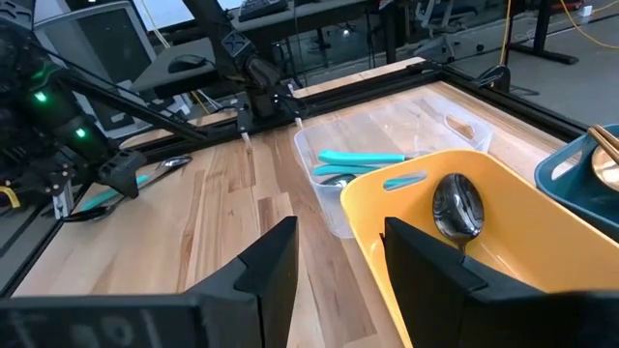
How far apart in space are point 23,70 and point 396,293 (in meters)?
0.47

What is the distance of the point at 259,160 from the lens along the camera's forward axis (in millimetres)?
529

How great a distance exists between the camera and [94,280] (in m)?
0.37

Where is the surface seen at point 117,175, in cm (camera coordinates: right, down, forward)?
(-26.4, 0.2, 41.6)

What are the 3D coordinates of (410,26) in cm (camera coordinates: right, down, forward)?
(101.7, -157.9, 335.6)

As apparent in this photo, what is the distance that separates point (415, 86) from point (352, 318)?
0.51 meters

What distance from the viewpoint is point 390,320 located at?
0.26 metres

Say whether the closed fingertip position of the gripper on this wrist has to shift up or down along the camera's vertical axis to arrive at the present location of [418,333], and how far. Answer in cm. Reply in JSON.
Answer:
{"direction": "down", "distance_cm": 2.2}

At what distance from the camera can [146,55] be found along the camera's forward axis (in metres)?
1.73

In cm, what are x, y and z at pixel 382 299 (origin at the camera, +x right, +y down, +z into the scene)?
(5.9, 11.2, 27.9)

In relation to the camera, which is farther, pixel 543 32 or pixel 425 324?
pixel 543 32

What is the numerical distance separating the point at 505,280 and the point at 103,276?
0.44 m

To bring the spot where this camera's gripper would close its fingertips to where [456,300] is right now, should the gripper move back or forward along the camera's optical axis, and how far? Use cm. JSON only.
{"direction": "back", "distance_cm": 4.7}

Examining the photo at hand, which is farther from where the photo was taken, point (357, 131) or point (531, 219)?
point (357, 131)

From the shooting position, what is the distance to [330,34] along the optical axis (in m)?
3.61

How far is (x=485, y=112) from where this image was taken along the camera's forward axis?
503 millimetres

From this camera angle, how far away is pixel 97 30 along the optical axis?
1.59 meters

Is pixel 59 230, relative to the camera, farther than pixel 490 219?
Yes

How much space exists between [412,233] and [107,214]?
1.757 feet

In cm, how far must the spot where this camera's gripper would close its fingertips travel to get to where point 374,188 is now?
20.0

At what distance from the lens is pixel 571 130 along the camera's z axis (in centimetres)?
39.9

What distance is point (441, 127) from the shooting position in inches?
19.37

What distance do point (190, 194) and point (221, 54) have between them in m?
0.24

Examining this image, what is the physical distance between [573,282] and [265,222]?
0.30m

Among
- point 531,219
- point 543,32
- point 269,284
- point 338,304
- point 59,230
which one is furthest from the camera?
point 543,32

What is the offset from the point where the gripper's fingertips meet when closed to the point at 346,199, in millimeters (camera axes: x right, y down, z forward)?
(17, 5, 175)

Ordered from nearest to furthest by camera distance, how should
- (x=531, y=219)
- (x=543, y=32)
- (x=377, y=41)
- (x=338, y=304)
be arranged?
(x=531, y=219), (x=338, y=304), (x=543, y=32), (x=377, y=41)
